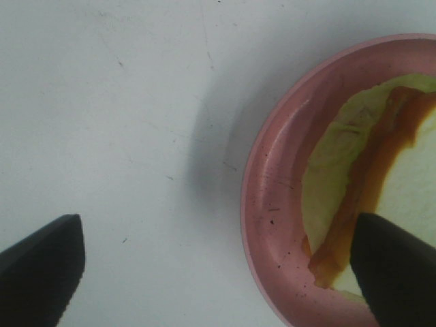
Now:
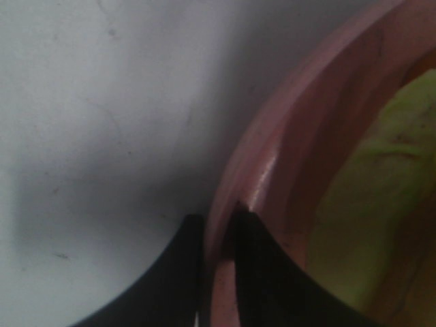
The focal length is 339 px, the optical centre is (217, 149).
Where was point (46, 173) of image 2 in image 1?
[177, 129]
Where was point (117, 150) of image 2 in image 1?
[210, 122]
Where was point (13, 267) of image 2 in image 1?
[151, 177]
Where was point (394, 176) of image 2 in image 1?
[349, 142]
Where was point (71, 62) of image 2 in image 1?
[197, 78]
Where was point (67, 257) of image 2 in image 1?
[178, 176]
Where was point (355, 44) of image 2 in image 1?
[329, 78]
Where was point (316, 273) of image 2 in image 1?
[308, 195]
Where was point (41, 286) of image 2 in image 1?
[161, 191]
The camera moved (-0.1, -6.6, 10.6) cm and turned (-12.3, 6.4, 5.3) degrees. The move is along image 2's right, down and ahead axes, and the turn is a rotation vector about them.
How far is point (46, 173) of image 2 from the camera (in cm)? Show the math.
In image 1: (177, 129)
Lens distortion: small
Without the rotation = (177, 129) rotated by (12.3, -6.4, -5.3) degrees = (130, 59)
Disparity in y = 59 − 173 = -114 px
Pixels from centre = 59 − 149 = -90 px
Depth = (focal length × move down − pixels from centre × move ahead) ÷ disparity = (339 × (-6.6) − (-90) × 10.6) ÷ (-114) = (-2237.4 − (-954)) ÷ (-114) = -1283.4 ÷ (-114) = 11.3 cm
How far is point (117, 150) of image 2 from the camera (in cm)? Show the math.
In image 1: (210, 122)
Lens distortion: small
Without the rotation = (210, 122) rotated by (12.3, -6.4, -5.3) degrees = (165, 48)
Disparity in y = 48 − 150 = -102 px
Pixels from centre = 48 − 149 = -101 px
Depth = (focal length × move down − pixels from centre × move ahead) ÷ disparity = (339 × (-6.6) − (-101) × 10.6) ÷ (-102) = (-2237.4 − (-1070.6)) ÷ (-102) = -1166.8 ÷ (-102) = 11.4 cm
